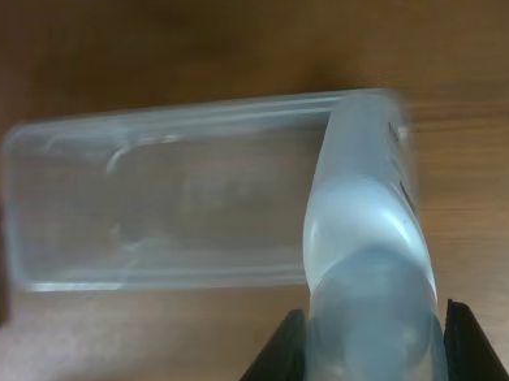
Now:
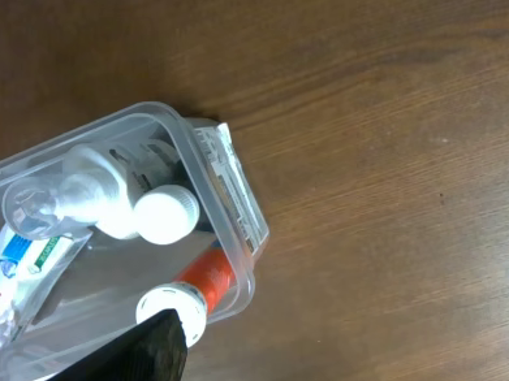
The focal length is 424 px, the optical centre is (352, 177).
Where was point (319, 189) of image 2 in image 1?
[453, 201]
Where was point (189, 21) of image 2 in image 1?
[392, 35]
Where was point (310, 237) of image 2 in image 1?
[431, 239]
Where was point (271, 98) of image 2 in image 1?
[438, 114]
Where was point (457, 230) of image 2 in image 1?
out of view
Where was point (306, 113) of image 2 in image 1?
[463, 135]
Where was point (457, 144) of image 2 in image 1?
out of view
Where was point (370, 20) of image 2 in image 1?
out of view
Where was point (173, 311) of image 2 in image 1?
on the gripper
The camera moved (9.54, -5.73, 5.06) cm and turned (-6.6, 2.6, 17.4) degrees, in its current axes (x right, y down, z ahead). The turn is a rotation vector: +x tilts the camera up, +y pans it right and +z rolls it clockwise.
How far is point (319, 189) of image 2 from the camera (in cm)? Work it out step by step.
Match in image 1: (453, 201)
Lens distortion: small
Corrected for the turn = (453, 201) rotated by (6.6, -2.6, -17.4) degrees = (429, 125)
Parallax in x = 429 - 319 = 110 px
Pixels from centre = 429 - 352 = 77 px
Depth = (focal length · move right - pixels from centre · move ahead) / parallax = (424 · 9.54 - 77 · 5.06) / 110 = (4044.96 - 389.62) / 110 = 3655.34 / 110 = 33.2 cm
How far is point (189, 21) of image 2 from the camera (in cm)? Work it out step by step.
Match in image 1: (392, 35)
Lens distortion: small
Corrected for the turn = (392, 35) rotated by (6.6, -2.6, -17.4) degrees = (320, -24)
Parallax in x = 320 - 189 = 131 px
Pixels from centre = 320 - 352 = -32 px
Depth = (focal length · move right - pixels from centre · move ahead) / parallax = (424 · 9.54 - (-32) · 5.06) / 131 = (4044.96 - (-161.92)) / 131 = 4206.88 / 131 = 32.1 cm
